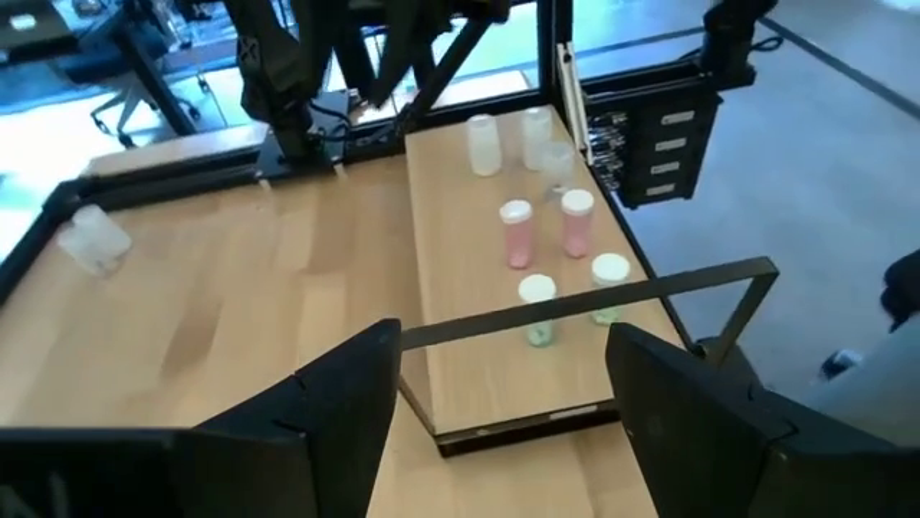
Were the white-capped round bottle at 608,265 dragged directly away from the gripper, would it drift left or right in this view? right
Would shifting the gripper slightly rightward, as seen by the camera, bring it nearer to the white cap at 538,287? yes
